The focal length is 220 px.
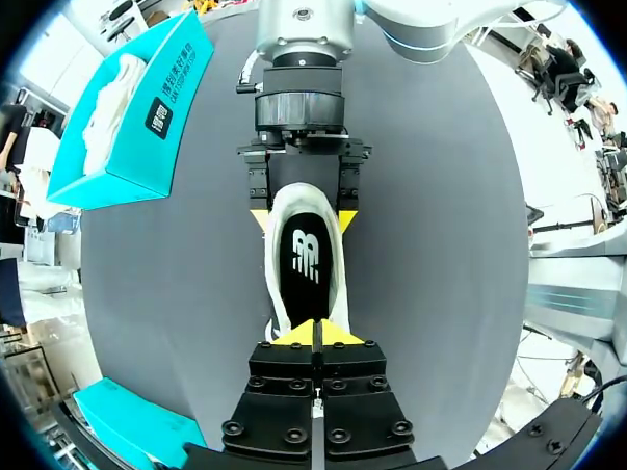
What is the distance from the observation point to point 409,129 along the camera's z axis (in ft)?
0.984

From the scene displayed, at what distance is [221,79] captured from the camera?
1.040ft

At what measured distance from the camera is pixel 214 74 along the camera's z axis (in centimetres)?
31.9

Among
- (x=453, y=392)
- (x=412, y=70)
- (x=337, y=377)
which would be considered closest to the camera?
(x=337, y=377)

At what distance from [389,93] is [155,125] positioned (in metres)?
0.381

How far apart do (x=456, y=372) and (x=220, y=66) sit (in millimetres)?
733

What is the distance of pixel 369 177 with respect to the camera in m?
0.294

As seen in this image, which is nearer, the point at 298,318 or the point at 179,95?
the point at 298,318

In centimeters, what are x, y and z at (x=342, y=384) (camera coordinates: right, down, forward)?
(1.0, 5.3, 6.5)

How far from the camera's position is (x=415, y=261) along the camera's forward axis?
28.3 centimetres

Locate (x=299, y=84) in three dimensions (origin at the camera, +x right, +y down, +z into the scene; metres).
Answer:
(-0.011, -0.120, 0.146)

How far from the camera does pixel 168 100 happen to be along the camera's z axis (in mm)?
246

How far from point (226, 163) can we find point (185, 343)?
11.46 inches

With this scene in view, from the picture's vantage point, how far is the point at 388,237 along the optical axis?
0.287 meters

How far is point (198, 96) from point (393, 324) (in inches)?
20.25

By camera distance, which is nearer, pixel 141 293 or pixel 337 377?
pixel 337 377

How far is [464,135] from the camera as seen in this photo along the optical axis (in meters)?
0.299

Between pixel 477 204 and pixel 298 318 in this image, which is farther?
pixel 477 204

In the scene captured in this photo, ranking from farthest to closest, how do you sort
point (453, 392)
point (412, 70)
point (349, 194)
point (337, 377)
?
1. point (412, 70)
2. point (453, 392)
3. point (349, 194)
4. point (337, 377)

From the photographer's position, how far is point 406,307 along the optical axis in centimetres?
27.8

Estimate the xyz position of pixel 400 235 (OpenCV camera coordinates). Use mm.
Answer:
(120, 1, 286)

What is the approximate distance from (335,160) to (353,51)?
26.4 cm

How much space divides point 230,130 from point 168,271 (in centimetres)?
24.3
